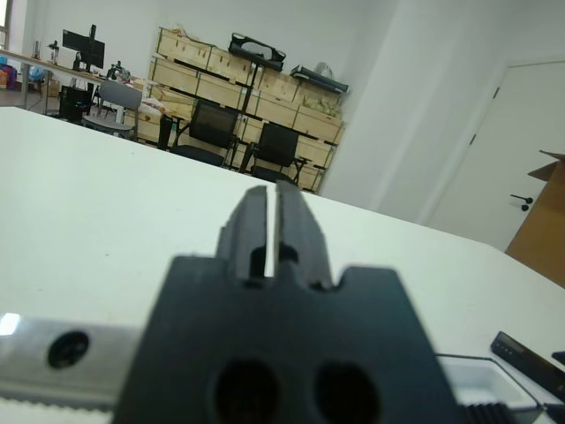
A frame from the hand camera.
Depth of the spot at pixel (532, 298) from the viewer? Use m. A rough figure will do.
The depth is 0.48 metres.
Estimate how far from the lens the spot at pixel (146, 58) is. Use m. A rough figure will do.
2.95 metres or so.
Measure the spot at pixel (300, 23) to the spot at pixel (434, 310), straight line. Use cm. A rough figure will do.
It comes to 330 centimetres.
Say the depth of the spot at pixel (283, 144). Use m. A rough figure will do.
I'd say 2.72 metres.
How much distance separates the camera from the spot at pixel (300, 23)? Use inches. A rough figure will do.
Approximately 110 inches.
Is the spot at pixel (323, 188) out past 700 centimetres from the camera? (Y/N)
N
